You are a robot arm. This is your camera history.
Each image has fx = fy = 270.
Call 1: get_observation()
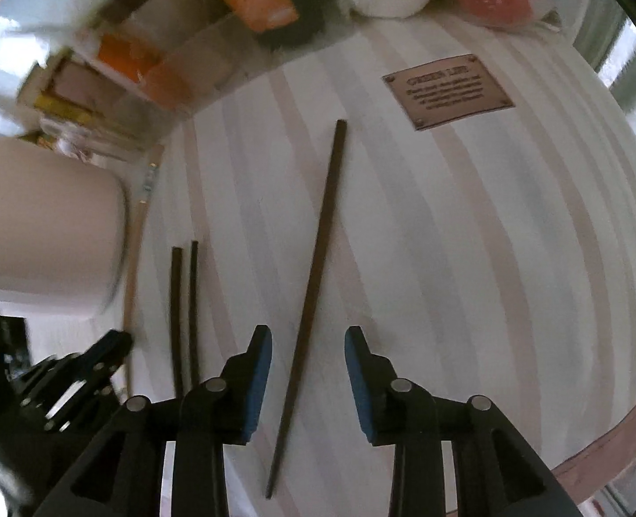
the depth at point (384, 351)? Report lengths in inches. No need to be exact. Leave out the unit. 5
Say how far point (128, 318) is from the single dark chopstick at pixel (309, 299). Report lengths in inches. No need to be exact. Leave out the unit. 6
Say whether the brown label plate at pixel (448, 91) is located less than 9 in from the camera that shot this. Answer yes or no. yes
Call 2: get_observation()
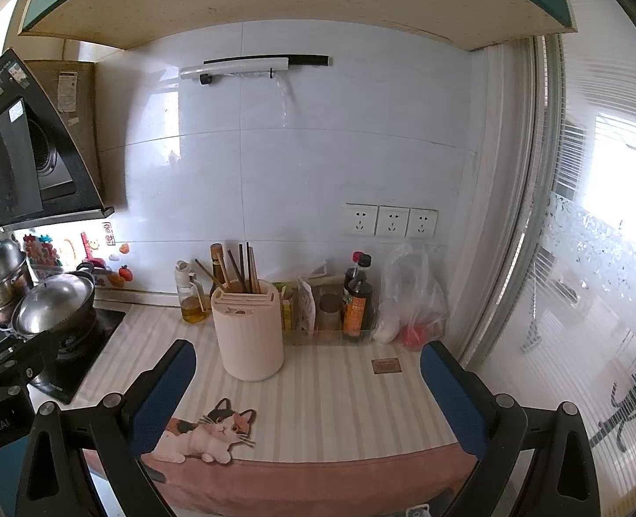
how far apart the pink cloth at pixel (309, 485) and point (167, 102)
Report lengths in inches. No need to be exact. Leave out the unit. 35
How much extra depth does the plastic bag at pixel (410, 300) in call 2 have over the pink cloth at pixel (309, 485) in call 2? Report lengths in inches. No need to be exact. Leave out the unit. 11
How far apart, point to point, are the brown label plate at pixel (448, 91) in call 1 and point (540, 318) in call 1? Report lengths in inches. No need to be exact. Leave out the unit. 5
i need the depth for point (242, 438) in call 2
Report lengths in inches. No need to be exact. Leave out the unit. 18
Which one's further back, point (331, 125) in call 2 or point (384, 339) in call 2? point (384, 339) in call 2
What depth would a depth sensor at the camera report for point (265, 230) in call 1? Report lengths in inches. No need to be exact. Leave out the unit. 6
